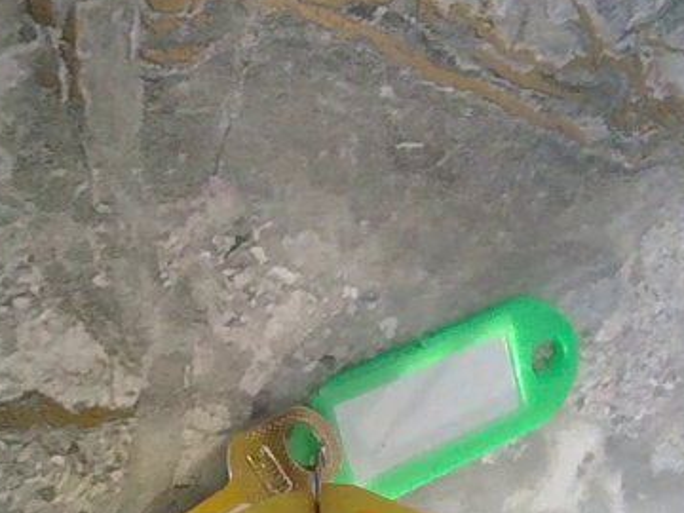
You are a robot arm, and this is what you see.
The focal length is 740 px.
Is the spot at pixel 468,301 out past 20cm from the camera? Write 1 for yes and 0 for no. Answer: 0
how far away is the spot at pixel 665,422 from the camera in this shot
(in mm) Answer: 138
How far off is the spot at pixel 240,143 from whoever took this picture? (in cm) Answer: 9.1
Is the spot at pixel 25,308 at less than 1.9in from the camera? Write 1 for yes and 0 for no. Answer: 0
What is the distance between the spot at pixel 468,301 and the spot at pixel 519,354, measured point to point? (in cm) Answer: 1.3
